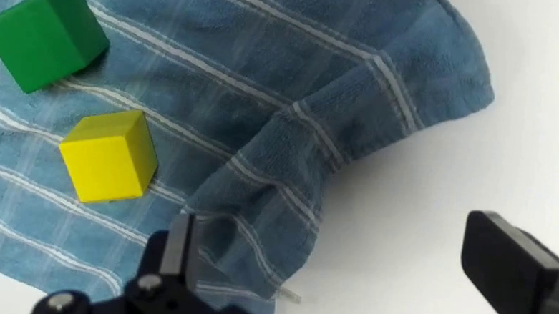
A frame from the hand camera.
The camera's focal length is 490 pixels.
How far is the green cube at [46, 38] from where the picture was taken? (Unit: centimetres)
30.2
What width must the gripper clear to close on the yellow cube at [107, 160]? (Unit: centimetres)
6.6
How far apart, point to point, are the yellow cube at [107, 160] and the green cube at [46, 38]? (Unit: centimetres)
8.9
